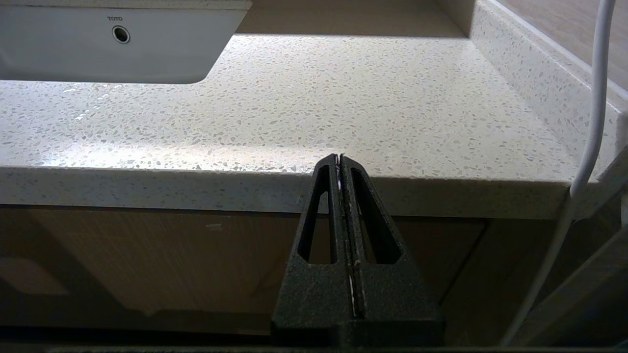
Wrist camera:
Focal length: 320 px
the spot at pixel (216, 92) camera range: 11.3in
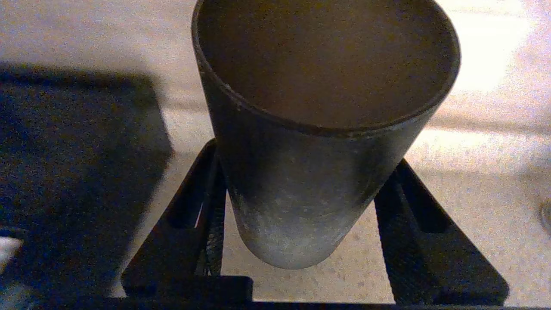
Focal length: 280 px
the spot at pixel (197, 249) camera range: 3.2in
